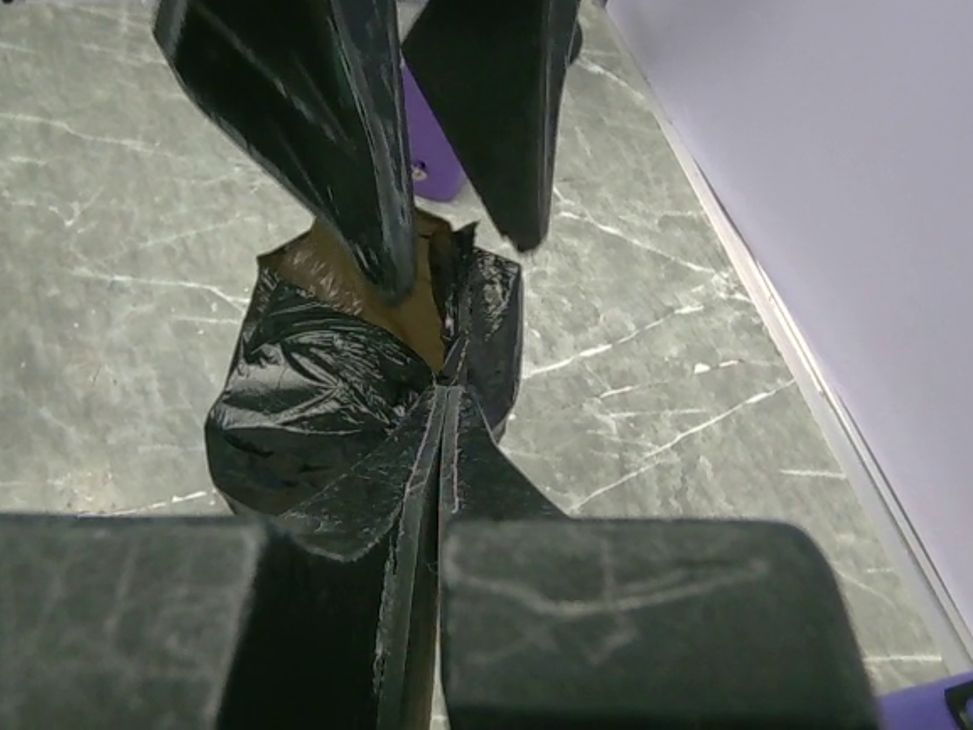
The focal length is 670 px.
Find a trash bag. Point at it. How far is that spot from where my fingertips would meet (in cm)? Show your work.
Where the fingertips would meet: at (447, 404), depth ≈ 14.9 cm
Trash bag: at (333, 366), depth ≈ 15.2 cm
Forward = object depth − fingertip depth = 15.2 − 14.9 = 0.3 cm
Right of the fingertips ≈ -2.6 cm
Down from the fingertips ≈ -0.8 cm
Total distance = √(forward² + right² + down²) = √(0.3² + (-2.6)² + (-0.8)²) = 2.7 cm
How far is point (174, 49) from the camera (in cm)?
14.7
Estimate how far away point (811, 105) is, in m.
0.590
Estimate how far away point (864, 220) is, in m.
0.566
